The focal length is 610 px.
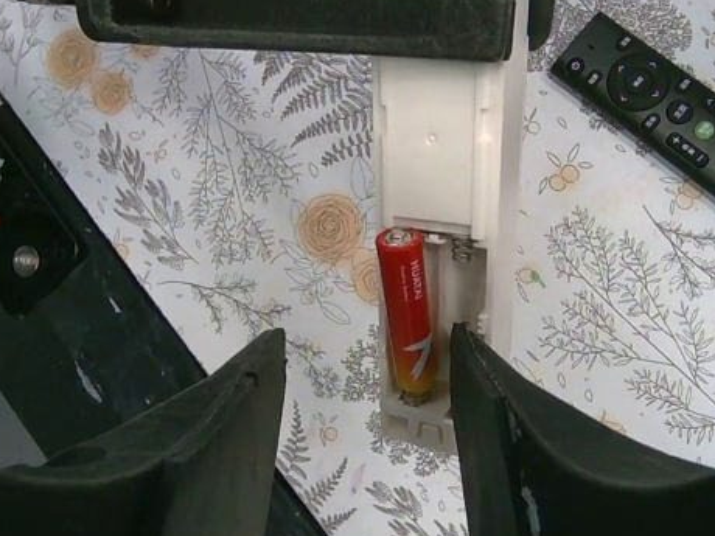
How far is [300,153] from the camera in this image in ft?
1.179

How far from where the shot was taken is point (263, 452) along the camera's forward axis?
0.390 feet

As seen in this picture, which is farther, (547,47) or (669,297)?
(547,47)

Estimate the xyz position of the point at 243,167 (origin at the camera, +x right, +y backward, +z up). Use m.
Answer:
(-0.068, -0.369, 0.061)

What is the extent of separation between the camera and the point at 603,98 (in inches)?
12.01

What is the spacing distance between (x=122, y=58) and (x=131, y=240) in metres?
0.119

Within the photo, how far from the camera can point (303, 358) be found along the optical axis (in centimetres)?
35.2

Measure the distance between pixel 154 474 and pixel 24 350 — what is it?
1.290 ft

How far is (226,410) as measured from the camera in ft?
0.307

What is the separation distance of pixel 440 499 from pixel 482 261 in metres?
0.230

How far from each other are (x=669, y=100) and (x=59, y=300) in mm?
377

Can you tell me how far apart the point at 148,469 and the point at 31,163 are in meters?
0.406

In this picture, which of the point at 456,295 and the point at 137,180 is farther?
the point at 137,180

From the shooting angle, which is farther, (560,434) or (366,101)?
(366,101)

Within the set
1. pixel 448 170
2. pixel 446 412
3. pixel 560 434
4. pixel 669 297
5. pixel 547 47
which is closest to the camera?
pixel 560 434

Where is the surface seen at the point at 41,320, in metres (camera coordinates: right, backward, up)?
(-0.206, -0.402, -0.034)

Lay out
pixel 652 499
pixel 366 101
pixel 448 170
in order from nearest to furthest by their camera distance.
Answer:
1. pixel 652 499
2. pixel 448 170
3. pixel 366 101

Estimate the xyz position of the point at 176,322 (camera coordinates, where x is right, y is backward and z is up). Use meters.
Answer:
(-0.110, -0.374, -0.033)

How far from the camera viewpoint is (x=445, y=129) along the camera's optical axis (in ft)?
0.410

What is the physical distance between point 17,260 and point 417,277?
353mm

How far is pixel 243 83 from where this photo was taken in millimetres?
372

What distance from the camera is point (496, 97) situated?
0.393 feet

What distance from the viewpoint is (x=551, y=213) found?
1.052 feet
